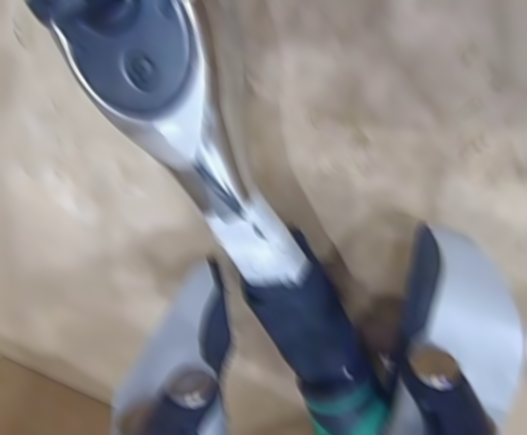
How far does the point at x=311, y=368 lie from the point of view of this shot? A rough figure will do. Around 12 centimetres.
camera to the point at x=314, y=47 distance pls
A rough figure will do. Depth: 11 centimetres.
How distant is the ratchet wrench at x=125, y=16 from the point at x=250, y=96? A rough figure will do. I'd say 4 centimetres.
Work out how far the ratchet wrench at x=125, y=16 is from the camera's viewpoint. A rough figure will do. Around 9 centimetres.
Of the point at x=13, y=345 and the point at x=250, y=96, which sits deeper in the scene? That would be the point at x=13, y=345.
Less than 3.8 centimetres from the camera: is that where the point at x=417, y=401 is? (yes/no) No.
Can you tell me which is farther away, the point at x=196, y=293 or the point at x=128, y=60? The point at x=196, y=293 is farther.
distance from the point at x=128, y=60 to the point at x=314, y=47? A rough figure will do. ~4 centimetres
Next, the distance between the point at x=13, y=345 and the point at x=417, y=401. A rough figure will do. It's about 16 centimetres.
